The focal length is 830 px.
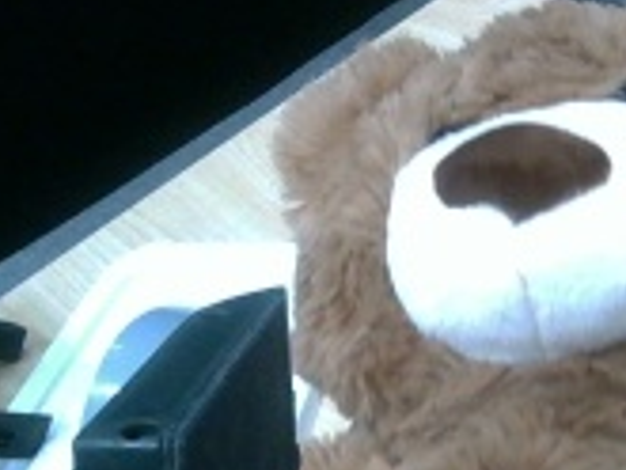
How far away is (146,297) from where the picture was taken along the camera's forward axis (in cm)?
52.2

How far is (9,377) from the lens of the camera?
507 millimetres

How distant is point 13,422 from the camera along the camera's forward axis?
1.401ft

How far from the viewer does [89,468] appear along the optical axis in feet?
0.236

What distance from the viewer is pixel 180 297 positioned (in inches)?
20.14

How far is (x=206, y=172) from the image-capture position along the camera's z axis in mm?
608

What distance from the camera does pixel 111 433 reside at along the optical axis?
0.073m

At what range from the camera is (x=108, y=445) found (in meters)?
0.071
